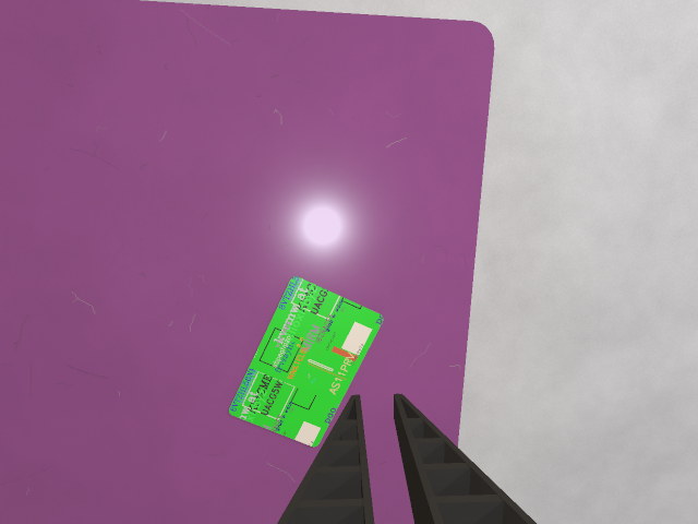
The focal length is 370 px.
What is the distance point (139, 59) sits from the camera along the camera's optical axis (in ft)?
0.548

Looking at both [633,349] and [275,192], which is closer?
[275,192]

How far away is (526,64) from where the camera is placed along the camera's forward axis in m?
0.178

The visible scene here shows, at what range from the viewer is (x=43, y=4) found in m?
0.161

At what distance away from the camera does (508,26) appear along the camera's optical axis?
0.572 ft

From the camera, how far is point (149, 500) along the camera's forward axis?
0.682 feet

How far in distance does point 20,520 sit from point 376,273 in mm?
243

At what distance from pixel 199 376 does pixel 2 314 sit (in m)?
0.101

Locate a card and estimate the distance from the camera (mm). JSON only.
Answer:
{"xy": [305, 361], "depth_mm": 197}

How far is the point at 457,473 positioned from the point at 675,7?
238mm

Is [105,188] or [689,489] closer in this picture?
[105,188]

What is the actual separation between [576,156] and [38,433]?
0.319 m

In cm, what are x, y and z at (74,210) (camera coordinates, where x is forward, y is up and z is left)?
(17.7, 2.5, 13.3)

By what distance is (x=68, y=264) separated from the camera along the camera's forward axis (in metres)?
0.181

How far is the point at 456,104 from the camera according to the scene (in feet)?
0.587

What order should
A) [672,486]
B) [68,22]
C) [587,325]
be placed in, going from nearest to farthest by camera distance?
1. [68,22]
2. [587,325]
3. [672,486]

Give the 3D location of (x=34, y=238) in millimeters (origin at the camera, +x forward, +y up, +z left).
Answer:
(178, 11, 153)

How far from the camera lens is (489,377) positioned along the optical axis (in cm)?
20.7
